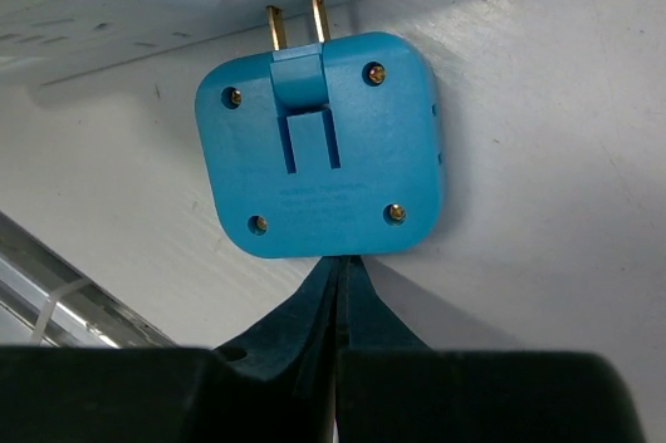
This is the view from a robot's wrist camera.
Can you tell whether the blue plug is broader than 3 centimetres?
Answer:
Yes.
